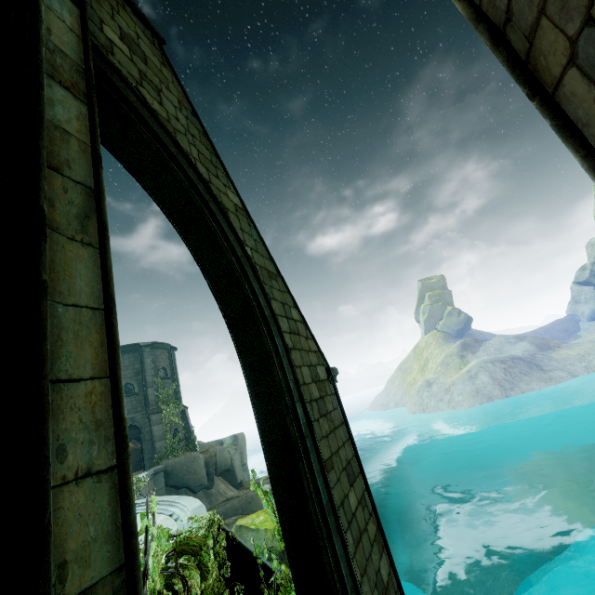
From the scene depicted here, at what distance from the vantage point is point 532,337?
4456 cm

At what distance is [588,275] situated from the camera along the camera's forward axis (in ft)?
187

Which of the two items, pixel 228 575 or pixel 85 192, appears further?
pixel 228 575

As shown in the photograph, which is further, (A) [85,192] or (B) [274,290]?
(B) [274,290]

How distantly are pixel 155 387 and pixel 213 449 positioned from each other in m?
7.10

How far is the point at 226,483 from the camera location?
25.0m

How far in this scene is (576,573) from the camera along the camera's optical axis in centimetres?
860

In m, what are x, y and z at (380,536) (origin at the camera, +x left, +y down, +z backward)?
(-1.49, 4.27, -5.31)

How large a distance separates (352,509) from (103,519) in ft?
13.9

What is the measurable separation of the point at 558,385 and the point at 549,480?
13.1 metres

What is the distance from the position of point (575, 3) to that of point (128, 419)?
2790 cm

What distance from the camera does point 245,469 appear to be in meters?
29.5

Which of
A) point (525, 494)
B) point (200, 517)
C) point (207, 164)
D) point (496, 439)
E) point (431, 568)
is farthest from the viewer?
point (496, 439)

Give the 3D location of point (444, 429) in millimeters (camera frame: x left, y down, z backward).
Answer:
(-17800, 16003, -35938)

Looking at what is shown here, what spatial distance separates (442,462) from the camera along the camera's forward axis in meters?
30.7

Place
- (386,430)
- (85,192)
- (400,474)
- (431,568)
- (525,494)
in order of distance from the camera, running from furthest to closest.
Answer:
1. (386,430)
2. (400,474)
3. (525,494)
4. (431,568)
5. (85,192)

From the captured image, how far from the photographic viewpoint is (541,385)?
34.1 m

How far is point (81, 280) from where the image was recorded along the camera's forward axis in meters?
2.03

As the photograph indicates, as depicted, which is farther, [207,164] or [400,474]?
[400,474]

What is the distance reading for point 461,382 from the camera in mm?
39656

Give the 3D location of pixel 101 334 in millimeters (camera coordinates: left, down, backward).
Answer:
(1325, 249, -2014)

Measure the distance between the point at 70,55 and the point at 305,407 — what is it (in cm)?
498

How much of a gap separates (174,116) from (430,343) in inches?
2651
